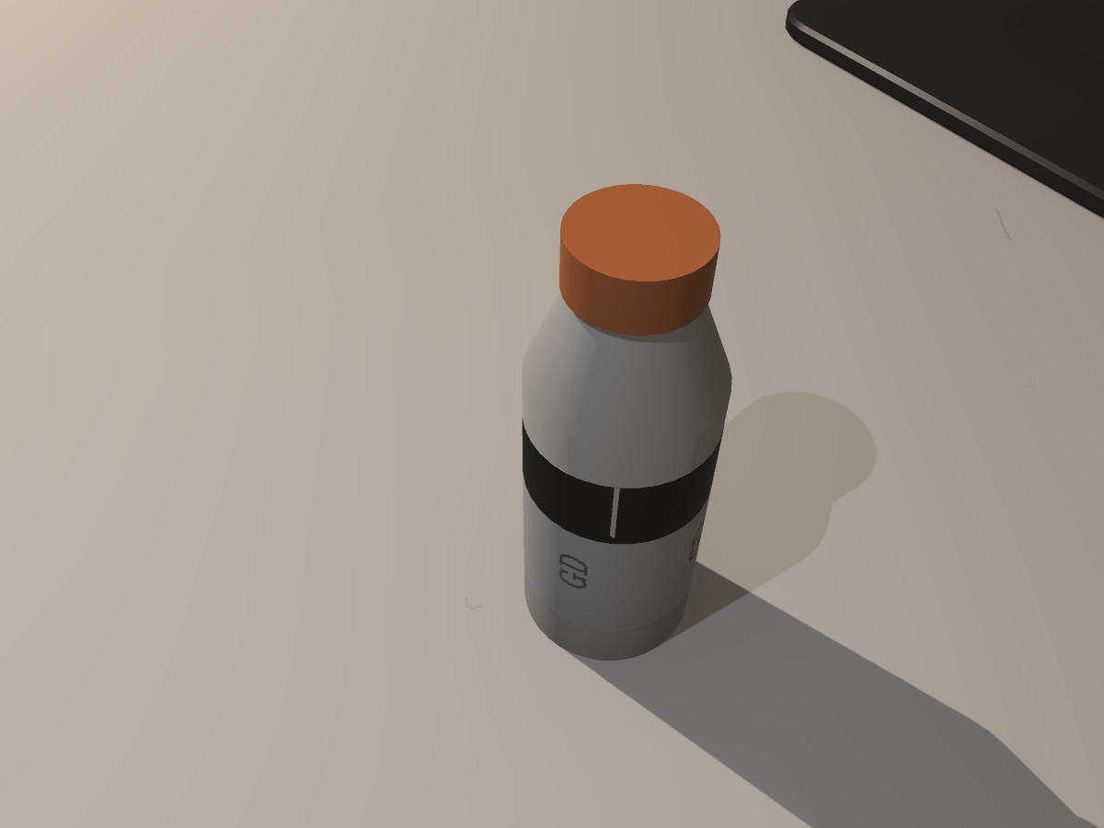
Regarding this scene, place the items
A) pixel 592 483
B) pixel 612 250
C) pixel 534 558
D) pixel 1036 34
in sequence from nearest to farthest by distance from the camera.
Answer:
pixel 612 250, pixel 592 483, pixel 534 558, pixel 1036 34

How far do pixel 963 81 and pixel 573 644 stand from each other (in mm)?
337

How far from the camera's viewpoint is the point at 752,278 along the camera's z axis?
0.366 m

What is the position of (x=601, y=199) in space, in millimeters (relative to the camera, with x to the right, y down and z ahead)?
(10, -42, 192)

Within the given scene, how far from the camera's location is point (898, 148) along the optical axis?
428mm

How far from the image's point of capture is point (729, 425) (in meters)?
0.316

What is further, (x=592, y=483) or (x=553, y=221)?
(x=553, y=221)

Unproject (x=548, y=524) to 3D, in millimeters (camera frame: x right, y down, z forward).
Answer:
(-1, 25, 227)

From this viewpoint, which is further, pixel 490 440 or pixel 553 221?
pixel 553 221

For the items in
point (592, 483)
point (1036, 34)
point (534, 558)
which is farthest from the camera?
point (1036, 34)

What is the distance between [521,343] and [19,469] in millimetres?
162

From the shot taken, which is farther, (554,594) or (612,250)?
(554,594)

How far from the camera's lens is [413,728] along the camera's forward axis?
245 millimetres

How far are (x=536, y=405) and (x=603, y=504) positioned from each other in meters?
0.026

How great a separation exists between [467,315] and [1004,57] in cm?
29.8

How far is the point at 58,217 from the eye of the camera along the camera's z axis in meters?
0.386

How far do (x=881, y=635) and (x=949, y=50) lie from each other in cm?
32.4

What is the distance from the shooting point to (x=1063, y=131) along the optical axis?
42.0cm

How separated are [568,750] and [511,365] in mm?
135

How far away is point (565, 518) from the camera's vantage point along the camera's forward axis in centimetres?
22.0

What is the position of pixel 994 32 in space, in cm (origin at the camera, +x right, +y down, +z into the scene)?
(21.5, -18.5, 48.1)

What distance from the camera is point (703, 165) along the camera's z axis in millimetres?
417

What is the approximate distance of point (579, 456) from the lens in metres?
0.202
